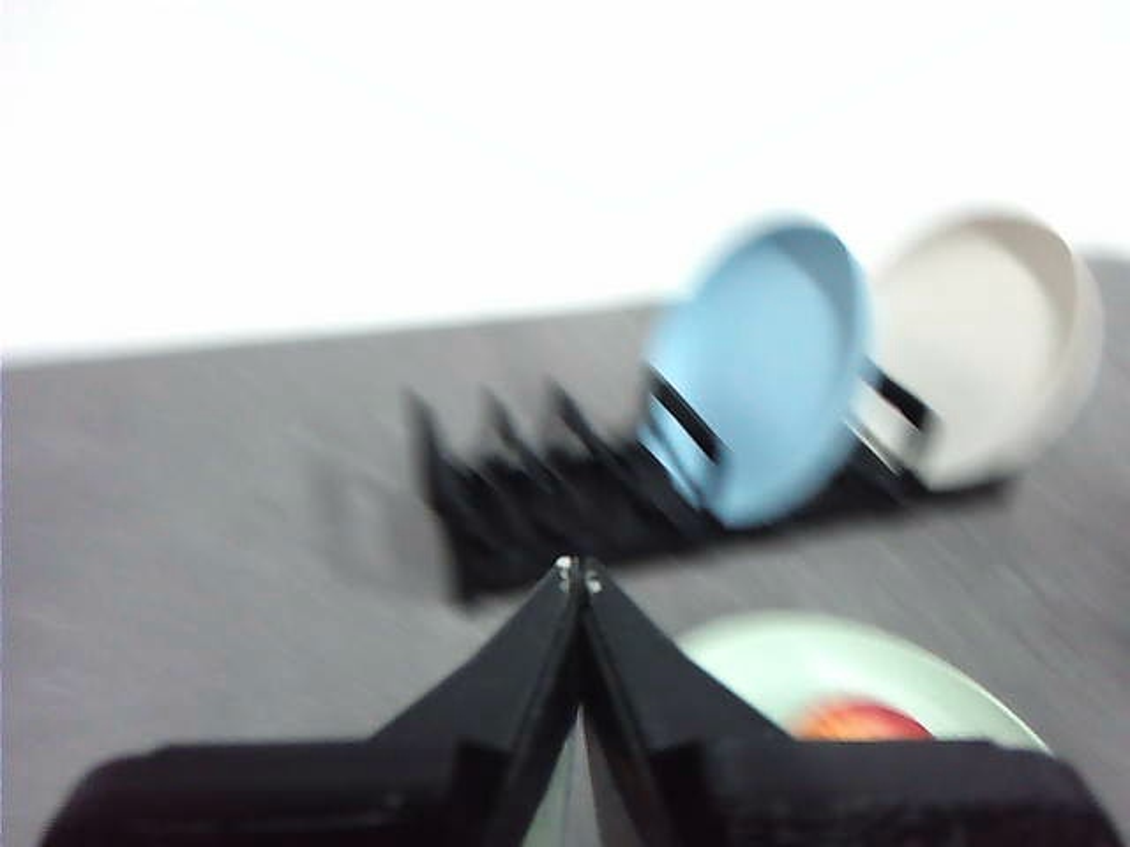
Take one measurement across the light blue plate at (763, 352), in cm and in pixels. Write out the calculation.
Real size ≈ 18.1 cm
Edge pixels: (668, 471), (864, 285)
Size in the image = √((864 - 668)² + (471 - 285)²) = 270 px
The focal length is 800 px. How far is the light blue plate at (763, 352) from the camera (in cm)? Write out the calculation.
Distance = focal length × real size / size in the image = 800 × 18.1 / 270 = 53.6 cm
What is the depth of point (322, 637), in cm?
44.8
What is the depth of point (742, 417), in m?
0.542
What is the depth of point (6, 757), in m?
0.376
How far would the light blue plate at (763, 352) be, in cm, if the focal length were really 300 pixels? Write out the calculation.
Distance = focal length × real size / size in the image = 300 × 18.1 / 270 = 20.1 cm
